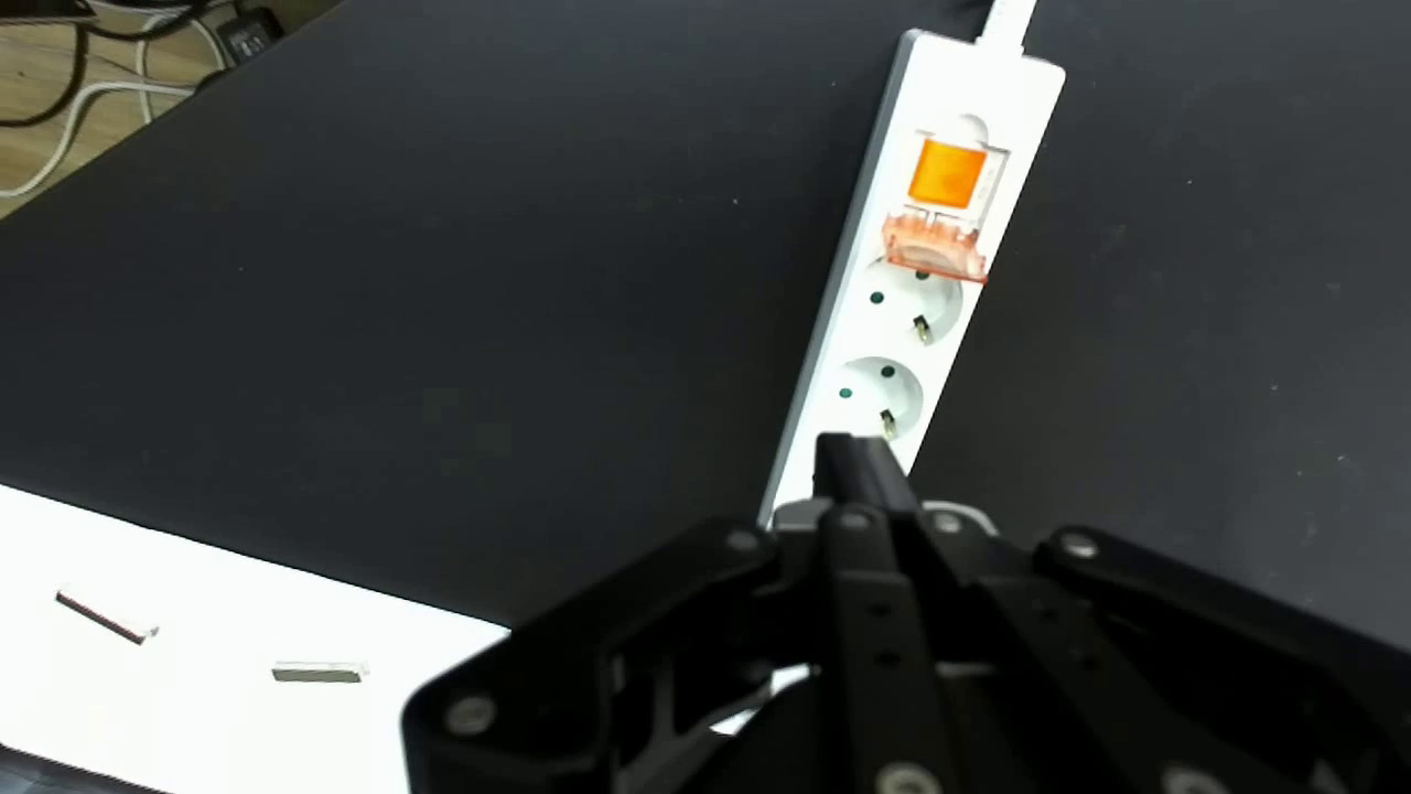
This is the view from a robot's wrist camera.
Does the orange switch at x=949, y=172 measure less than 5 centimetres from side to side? Yes
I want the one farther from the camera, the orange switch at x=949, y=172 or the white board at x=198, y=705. white board
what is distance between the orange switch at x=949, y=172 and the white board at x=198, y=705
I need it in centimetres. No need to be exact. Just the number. 50
